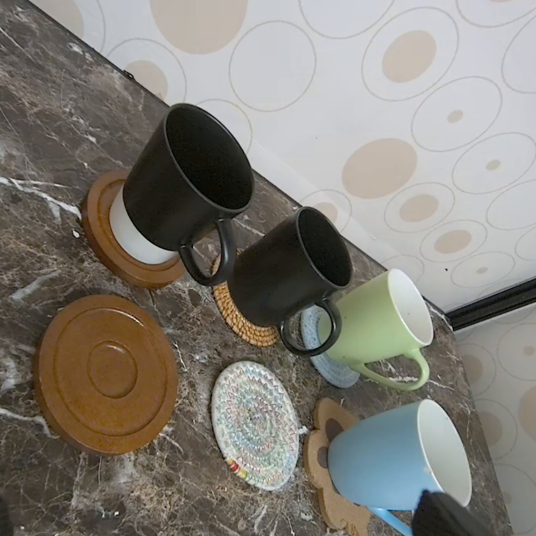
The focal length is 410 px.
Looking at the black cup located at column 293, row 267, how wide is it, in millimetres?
115 mm
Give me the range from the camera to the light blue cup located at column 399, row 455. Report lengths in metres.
0.346 m
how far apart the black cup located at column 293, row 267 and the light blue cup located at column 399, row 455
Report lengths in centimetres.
17.3 cm
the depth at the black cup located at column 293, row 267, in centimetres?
36.4 cm
